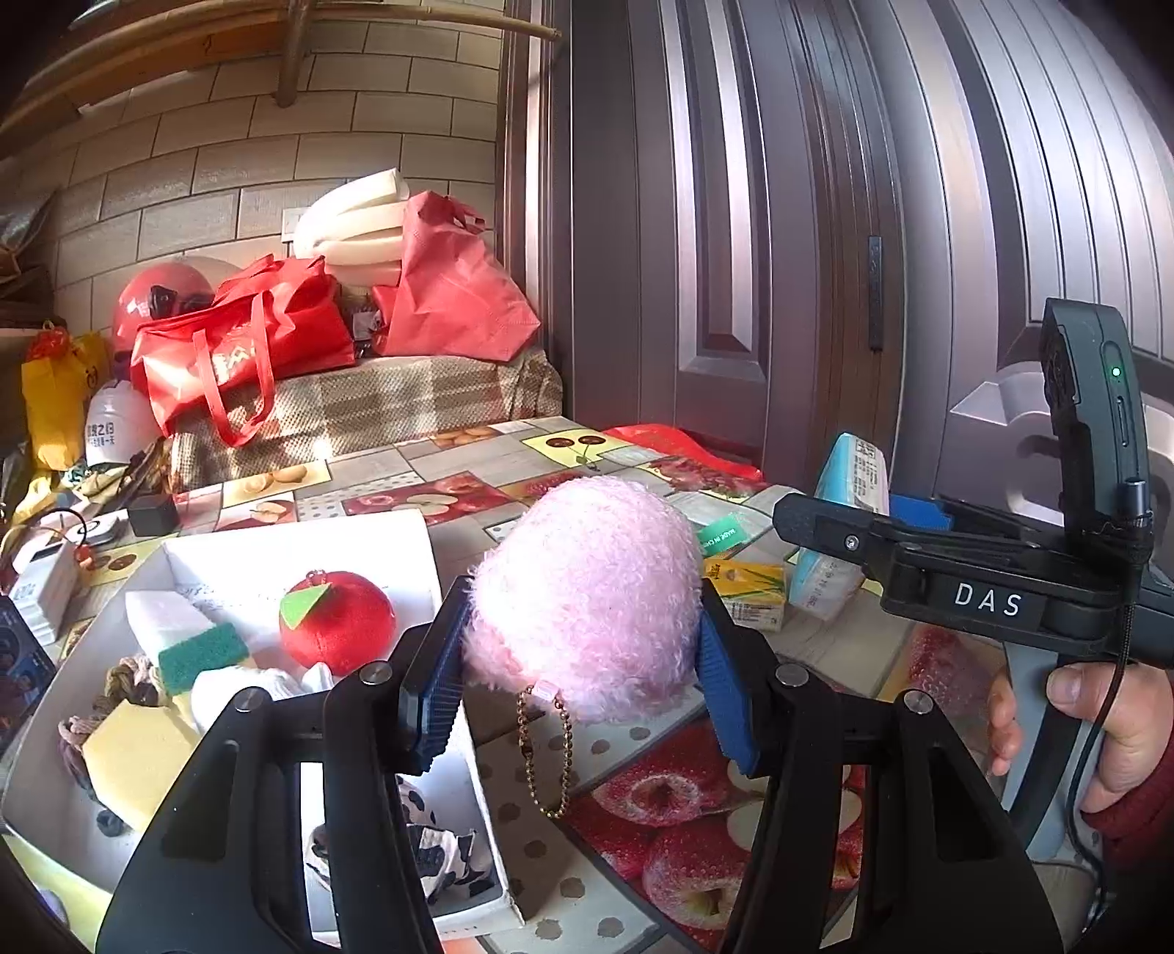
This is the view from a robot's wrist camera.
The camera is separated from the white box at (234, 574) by 28.2 cm.
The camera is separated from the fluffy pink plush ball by 9.5 cm.
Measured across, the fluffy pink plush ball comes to 5.4 cm.
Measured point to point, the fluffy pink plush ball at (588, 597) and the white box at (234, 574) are 34.3 cm apart.
